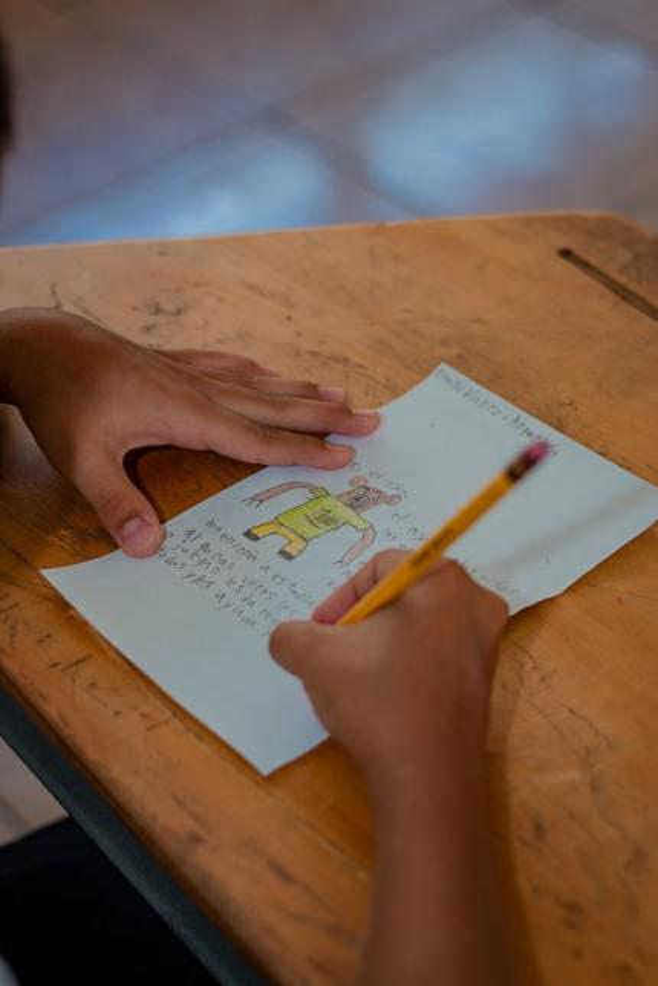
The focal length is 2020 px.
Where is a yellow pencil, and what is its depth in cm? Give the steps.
Position in the image: (444, 537)
Opposite edges: (343, 624), (547, 444)
Span in the image = √((547 - 343)² + (624 - 444)²) = 272 px
True span ≈ 10.3 cm
Distance = focal length · true span / span in the image = 2020 · 10.3 / 272 = 76.5 cm
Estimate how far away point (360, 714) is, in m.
0.774
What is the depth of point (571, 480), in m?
0.922
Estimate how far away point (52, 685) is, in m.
0.816
